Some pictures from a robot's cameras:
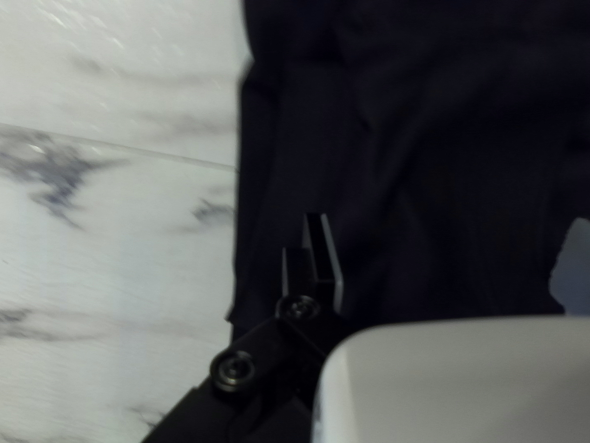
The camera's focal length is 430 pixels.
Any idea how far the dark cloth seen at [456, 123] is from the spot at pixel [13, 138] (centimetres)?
around 23.1 cm

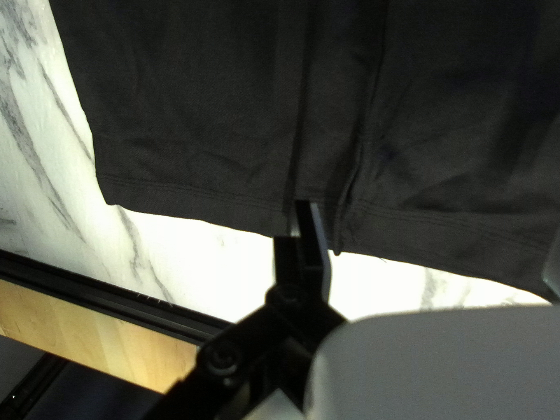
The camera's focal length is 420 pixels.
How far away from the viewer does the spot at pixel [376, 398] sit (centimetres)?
around 6.5 cm

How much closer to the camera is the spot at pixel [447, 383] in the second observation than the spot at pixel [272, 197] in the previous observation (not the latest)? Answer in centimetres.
16.4 cm

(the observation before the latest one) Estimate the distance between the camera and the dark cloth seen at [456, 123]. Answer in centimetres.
around 21.5 cm

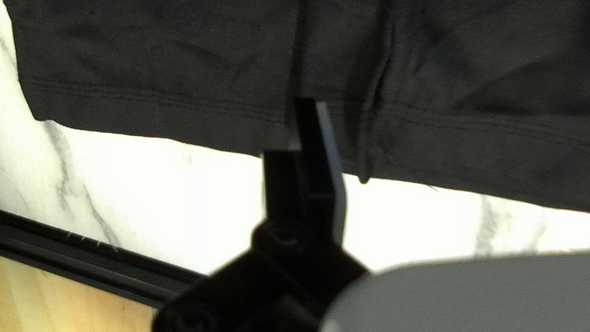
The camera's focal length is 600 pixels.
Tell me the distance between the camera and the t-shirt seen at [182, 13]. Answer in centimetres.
around 20.8 cm

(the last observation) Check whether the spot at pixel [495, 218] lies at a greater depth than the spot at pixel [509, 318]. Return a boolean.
true

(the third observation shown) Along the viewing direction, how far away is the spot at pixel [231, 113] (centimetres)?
around 23.1 cm

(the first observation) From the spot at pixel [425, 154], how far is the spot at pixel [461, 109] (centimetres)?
around 2.6 cm

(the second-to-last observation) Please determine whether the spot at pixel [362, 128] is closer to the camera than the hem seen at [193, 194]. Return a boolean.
true

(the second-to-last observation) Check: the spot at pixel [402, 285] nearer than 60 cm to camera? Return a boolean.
true

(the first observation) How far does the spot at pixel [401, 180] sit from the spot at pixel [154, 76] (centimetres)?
around 13.6 cm

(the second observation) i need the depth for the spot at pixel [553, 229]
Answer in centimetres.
around 19.1 cm

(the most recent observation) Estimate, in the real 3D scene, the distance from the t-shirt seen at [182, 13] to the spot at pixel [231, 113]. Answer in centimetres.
around 4.4 cm

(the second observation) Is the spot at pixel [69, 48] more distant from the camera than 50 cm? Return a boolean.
false

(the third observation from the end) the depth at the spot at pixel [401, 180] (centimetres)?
around 22.6 cm

